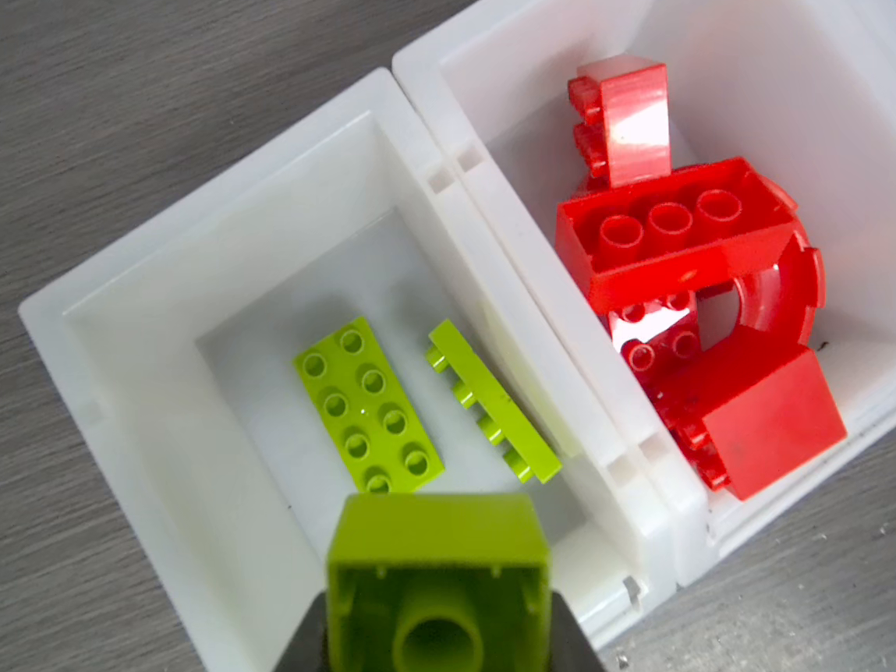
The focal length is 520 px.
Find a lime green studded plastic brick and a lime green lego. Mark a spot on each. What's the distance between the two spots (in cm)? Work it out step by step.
Lime green studded plastic brick: at (439, 564), depth: about 7.2 cm
Lime green lego: at (506, 424), depth: about 18.3 cm
Gap across the image: about 2.5 cm
Depth gap = 18.3 - 7.2 = 11.1 cm
Total distance = sqrt(gap across the image^2 + depth gap^2) = sqrt(2.5^2 + 11.1^2) = 11.4 cm
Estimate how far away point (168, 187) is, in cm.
22.8
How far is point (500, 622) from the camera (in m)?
0.073
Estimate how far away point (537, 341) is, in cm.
14.0
